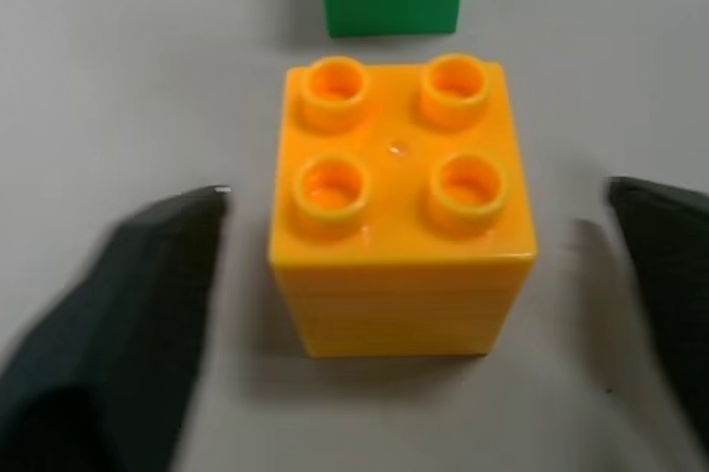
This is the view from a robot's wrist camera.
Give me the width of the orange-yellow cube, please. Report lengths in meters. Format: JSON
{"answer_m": 0.034}
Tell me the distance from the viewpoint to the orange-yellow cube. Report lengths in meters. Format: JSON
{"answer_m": 0.078}
